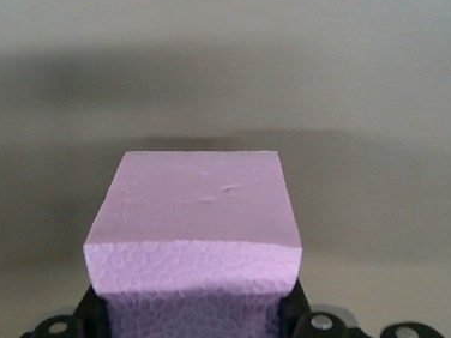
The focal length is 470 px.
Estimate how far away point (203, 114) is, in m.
0.234
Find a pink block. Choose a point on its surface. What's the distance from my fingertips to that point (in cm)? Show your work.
Where the fingertips would meet: at (199, 278), depth: about 16.4 cm
Pink block: at (193, 245), depth: about 11.9 cm
Ahead = object depth - fingertip depth = 11.9 - 16.4 = -4.5 cm
Right of the fingertips: about 0.2 cm
Down from the fingertips: about -2.5 cm
Distance = sqrt(ahead^2 + right^2 + down^2) = sqrt((-4.5)^2 + 0.2^2 + (-2.5)^2) = 5.2 cm
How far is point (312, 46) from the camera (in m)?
0.221
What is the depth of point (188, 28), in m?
0.224
